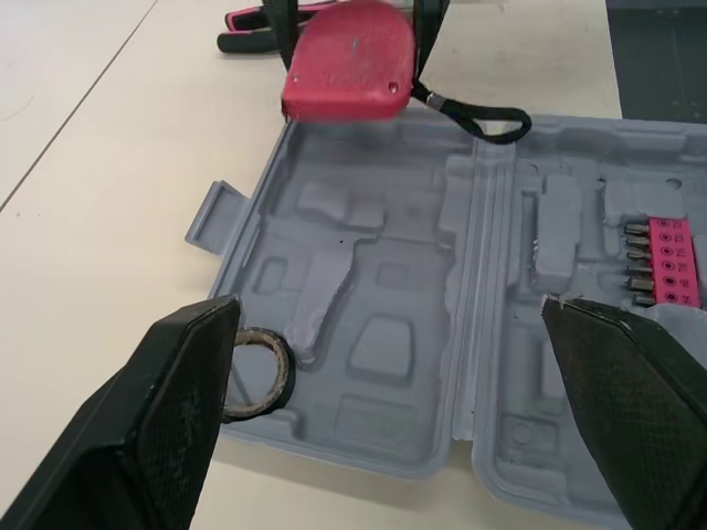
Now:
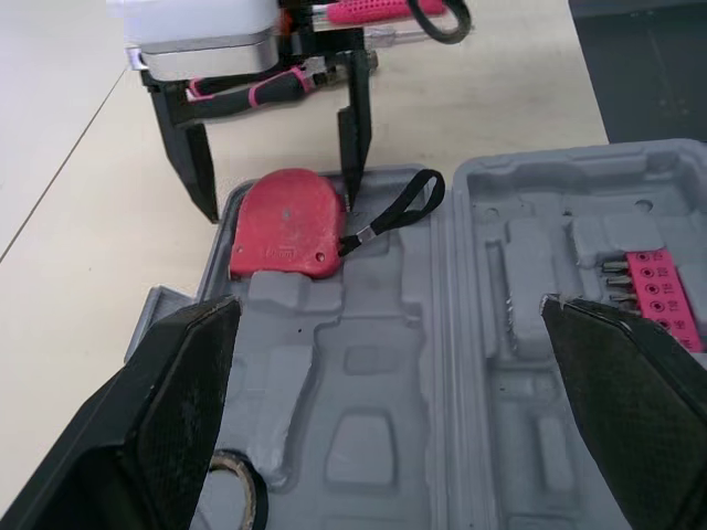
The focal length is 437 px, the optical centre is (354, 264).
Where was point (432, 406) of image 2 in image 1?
[454, 317]
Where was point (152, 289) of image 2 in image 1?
[214, 184]
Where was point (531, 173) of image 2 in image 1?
[576, 137]
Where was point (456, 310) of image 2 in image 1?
[487, 243]
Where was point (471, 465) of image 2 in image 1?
[480, 368]
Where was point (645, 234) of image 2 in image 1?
[670, 204]
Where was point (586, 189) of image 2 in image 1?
[622, 160]
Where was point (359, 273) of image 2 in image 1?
[401, 201]
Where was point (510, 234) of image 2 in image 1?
[546, 187]
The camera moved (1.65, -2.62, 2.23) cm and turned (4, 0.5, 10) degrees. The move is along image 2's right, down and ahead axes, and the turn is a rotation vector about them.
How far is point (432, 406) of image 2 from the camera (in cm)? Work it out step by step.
Match in image 1: (454, 317)
Lens distortion: small
With the camera's turn undone = (454, 317) rotated by (-4, -0.5, -10) degrees = (461, 330)
Disparity in y = 330 - 406 = -76 px
Pixels from centre = 330 - 264 = 66 px
Depth = (focal length * move down - pixels from centre * move ahead) / disparity = (437 * (-2.62) - 66 * 2.23) / (-76) = (-1144.94 - 147.18) / (-76) = -1292.12 / (-76) = 17.0 cm
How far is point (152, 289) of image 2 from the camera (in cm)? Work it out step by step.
Match in image 1: (214, 184)
Lens distortion: small
With the camera's turn undone = (214, 184) rotated by (-4, -0.5, -10) degrees = (202, 240)
Disparity in x = 202 - 152 = 50 px
Pixels from centre = 202 - 354 = -152 px
Depth = (focal length * move right - pixels from centre * move ahead) / disparity = (437 * 1.65 - (-152) * 2.23) / 50 = (721.05 - (-338.96)) / 50 = 1060.01 / 50 = 21.2 cm
